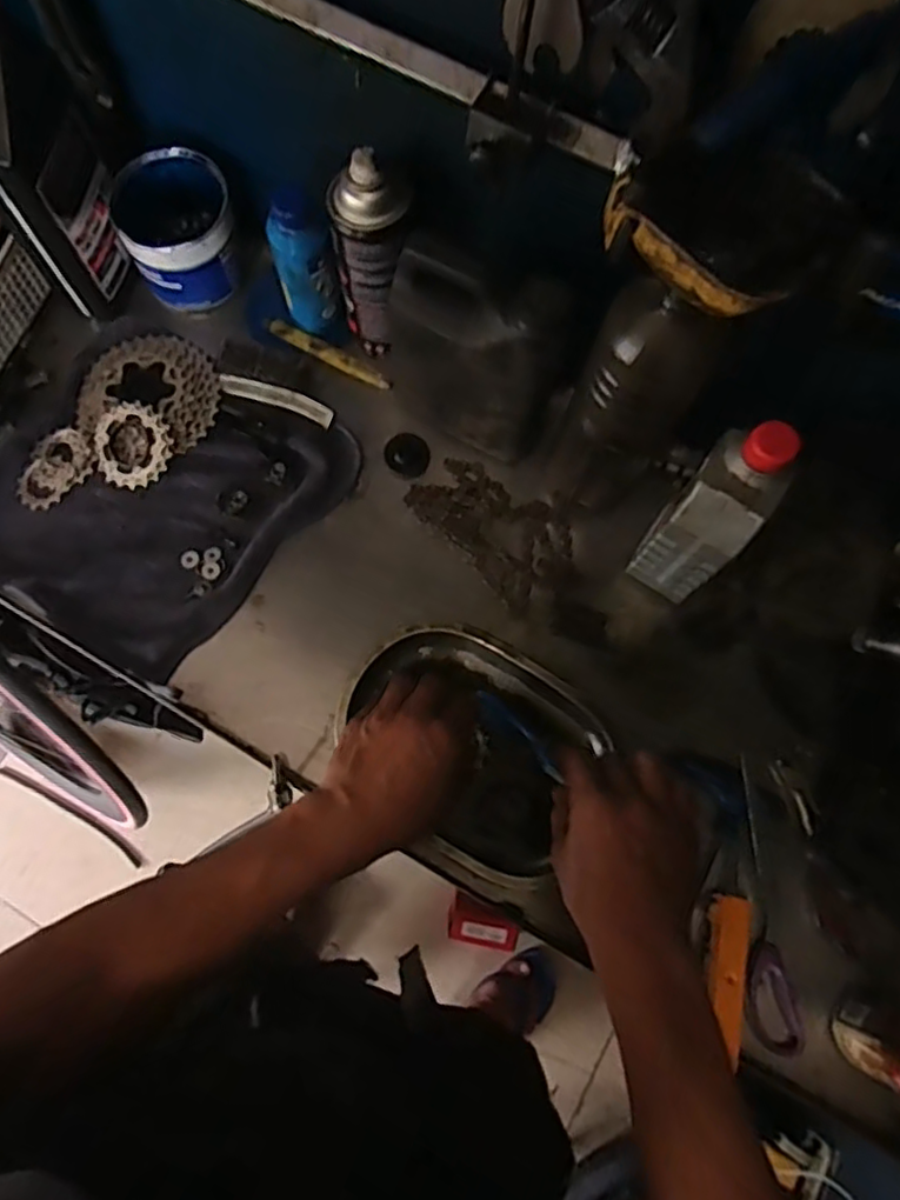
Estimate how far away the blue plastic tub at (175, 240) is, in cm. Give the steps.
Opposite edges: (174, 145), (175, 310)
Real size ≈ 15.0 cm
Apparent size = √((175 − 174)² + (310 − 145)²) = 165 px
Focal length ≈ 740 px
Depth = focal length × real size / apparent size = 740 × 15.0 / 165 = 67.3 cm
